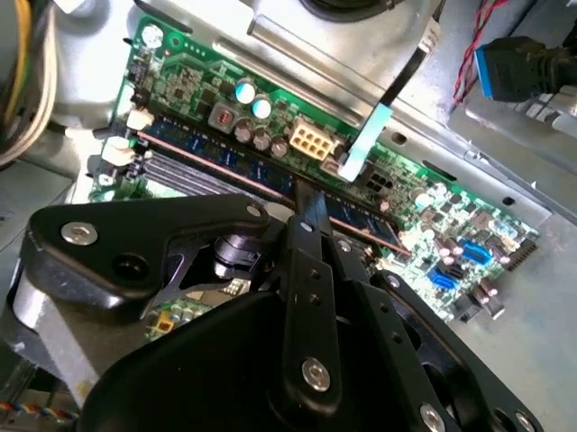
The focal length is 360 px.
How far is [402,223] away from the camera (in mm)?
205

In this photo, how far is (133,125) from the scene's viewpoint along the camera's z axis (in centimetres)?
14.5

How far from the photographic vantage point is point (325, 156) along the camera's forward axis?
0.17 meters

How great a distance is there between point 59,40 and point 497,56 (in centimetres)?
18.0

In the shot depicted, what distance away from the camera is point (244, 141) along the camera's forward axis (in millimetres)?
161

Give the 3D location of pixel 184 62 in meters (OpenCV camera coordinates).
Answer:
(-0.044, -0.066, 0.153)

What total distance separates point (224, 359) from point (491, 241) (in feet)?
0.66

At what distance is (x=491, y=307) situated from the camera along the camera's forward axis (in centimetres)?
22.8

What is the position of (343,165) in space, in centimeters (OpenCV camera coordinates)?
(2.5, -2.3, 16.1)

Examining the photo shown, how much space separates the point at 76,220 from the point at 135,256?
0.01m

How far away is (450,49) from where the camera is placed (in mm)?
170

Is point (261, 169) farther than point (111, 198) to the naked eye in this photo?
No

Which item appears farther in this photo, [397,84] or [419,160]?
[419,160]

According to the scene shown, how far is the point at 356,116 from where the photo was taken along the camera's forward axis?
0.588ft

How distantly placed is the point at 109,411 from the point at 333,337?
42 mm

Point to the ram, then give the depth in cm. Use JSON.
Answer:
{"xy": [216, 157], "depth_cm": 15.2}

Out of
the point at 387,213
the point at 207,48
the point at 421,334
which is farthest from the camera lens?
the point at 387,213

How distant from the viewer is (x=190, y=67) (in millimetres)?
154
